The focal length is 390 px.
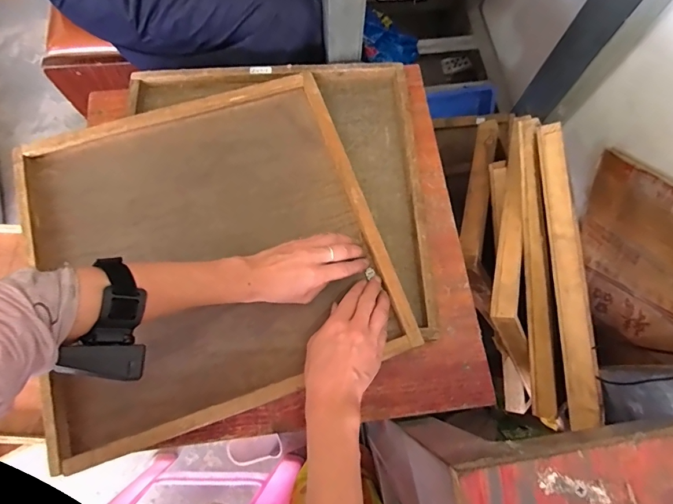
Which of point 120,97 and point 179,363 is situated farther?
point 120,97

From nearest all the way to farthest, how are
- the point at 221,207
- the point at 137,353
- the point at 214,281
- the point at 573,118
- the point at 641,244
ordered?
the point at 137,353 < the point at 214,281 < the point at 221,207 < the point at 641,244 < the point at 573,118

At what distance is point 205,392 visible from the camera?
433 mm

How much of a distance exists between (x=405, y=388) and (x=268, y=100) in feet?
1.388

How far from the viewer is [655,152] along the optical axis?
25.31 inches

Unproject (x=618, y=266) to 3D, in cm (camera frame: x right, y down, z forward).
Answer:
(53.1, 2.7, 73.7)

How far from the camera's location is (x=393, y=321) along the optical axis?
459 mm

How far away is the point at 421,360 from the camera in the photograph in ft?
1.537

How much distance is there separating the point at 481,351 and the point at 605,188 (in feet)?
1.616

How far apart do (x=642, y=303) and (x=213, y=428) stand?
0.734 metres

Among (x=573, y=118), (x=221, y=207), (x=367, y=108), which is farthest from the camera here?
(x=573, y=118)

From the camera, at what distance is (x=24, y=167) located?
495mm

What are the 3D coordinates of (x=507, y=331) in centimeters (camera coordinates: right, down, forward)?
(21.1, 9.8, 48.4)

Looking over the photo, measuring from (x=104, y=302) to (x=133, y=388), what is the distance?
0.136 metres

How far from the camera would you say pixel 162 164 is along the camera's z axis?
51.6cm

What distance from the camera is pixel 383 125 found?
1.868ft

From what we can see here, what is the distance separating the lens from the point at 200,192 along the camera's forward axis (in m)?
0.515

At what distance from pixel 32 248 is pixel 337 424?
0.417 metres

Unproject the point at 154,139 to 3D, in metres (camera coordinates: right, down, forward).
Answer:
(-0.245, -0.152, 0.526)

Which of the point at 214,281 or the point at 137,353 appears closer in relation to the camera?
the point at 137,353

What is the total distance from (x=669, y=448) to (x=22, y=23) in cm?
183.4

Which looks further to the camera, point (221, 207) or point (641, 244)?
point (641, 244)

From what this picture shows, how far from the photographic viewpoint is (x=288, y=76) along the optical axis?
1.823 feet
